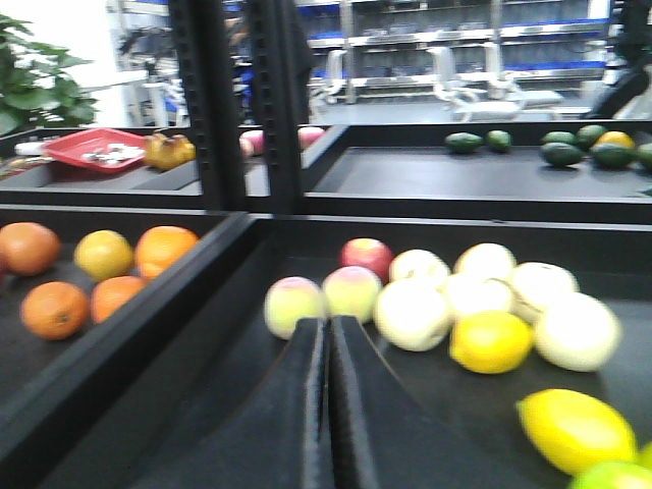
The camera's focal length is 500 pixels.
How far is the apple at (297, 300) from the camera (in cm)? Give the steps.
Actual span ~ 7.7 cm
Edge pixels: (264, 319), (320, 289)
Span in the image = sqrt((320 - 264)**2 + (319 - 289)**2) = 64 px
Distance from the camera = focal length * actual span / span in the image = 500 * 7.7 / 64 = 60.2 cm
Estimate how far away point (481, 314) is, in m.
0.56
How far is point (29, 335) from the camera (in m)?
0.68
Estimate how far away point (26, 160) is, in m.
1.56
